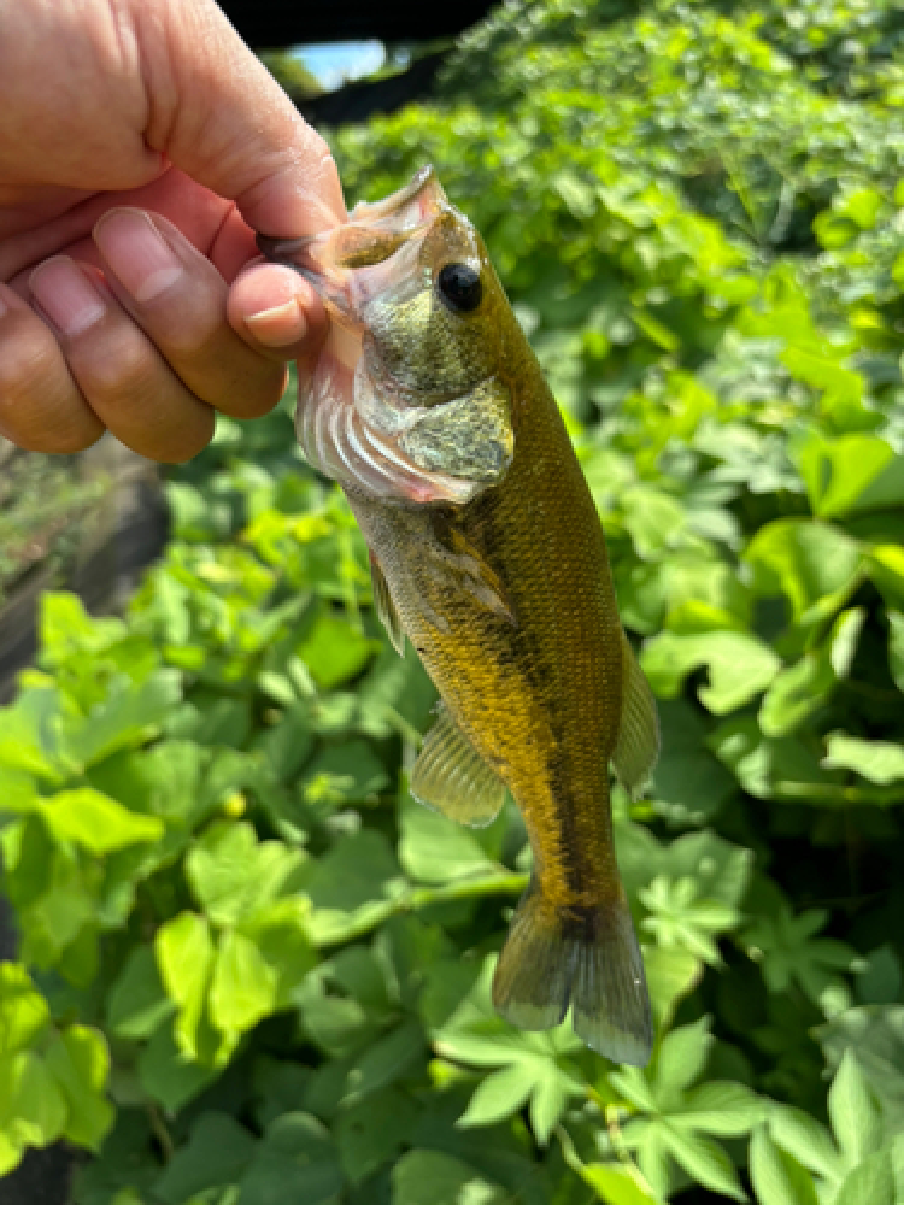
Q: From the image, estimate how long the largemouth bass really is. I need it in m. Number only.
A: 0.185
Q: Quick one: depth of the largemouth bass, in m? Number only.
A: 0.248
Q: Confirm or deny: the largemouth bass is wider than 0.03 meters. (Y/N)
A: Y
